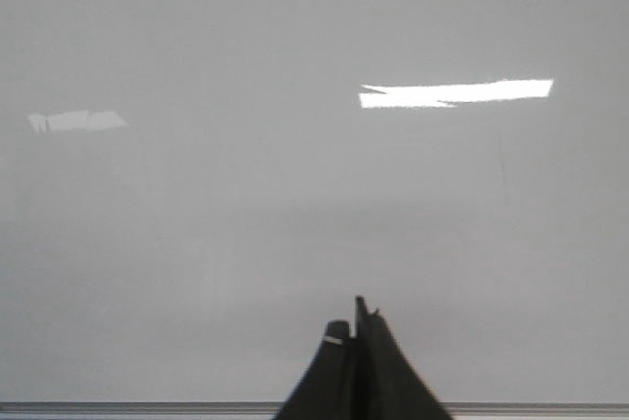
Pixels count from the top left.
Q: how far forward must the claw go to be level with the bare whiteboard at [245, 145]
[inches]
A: Roughly 9.4 inches.
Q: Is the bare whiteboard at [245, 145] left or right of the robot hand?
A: Left.
